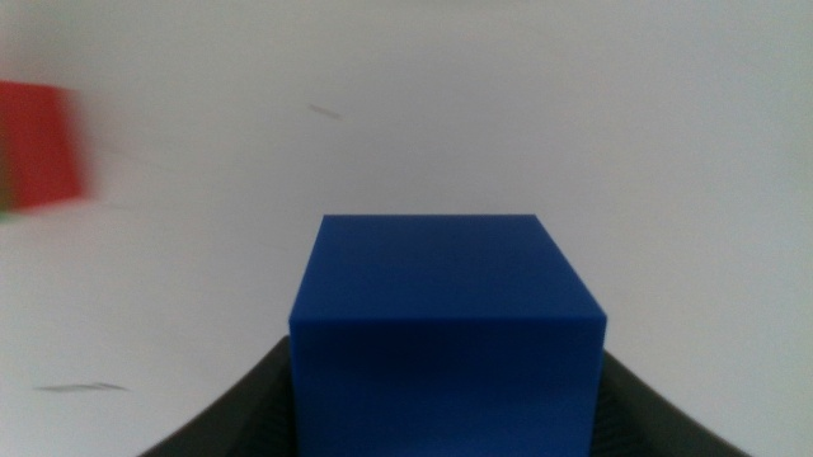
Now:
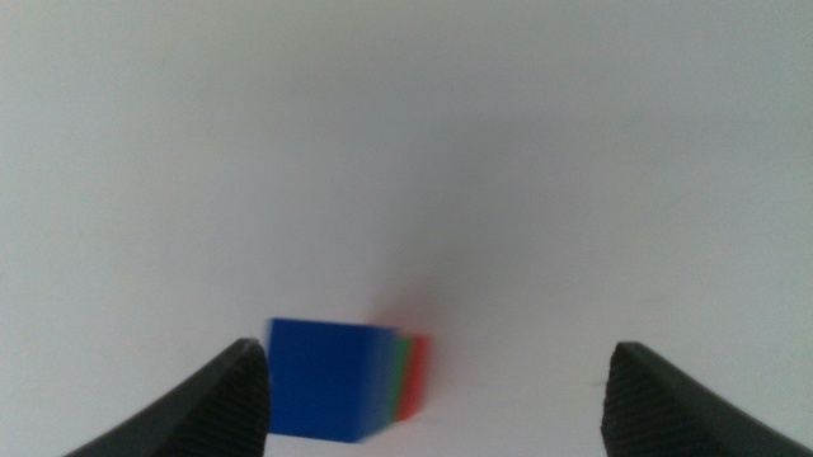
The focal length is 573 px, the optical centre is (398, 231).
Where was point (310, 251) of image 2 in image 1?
out of view
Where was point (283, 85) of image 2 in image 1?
out of view
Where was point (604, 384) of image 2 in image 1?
[340, 103]
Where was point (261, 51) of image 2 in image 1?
out of view
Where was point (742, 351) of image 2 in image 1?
[516, 27]
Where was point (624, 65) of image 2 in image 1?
out of view
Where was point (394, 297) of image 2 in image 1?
[23, 23]
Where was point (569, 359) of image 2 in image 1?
[291, 77]
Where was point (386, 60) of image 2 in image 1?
out of view
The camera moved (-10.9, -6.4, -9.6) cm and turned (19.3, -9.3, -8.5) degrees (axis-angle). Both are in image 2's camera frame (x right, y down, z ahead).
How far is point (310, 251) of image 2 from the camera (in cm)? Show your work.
In image 1: out of view, so can't triangulate
Depth ≈ 40.6 cm
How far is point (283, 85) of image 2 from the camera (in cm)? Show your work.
In image 1: out of view, so can't triangulate
Depth ≈ 43.6 cm
